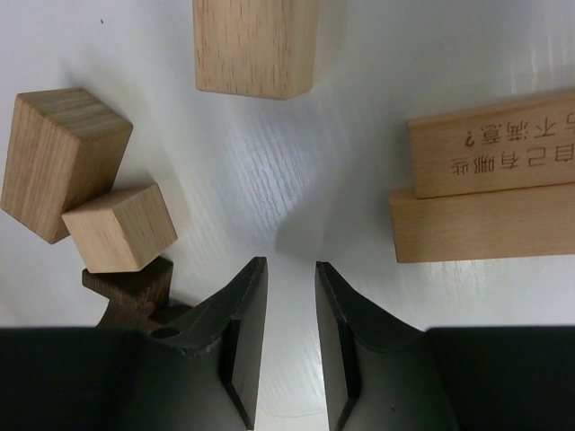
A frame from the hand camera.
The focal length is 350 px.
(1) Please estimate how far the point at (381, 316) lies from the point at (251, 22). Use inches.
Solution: That's roughly 3.3 in.
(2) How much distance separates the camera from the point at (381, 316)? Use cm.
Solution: That's 8.7 cm.
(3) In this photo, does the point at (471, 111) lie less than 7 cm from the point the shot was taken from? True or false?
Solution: false
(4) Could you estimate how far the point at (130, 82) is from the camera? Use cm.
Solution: It's 14.5 cm away.
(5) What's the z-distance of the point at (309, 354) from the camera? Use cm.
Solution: Roughly 17.9 cm.
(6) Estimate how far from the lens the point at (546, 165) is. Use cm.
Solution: Roughly 10.3 cm.
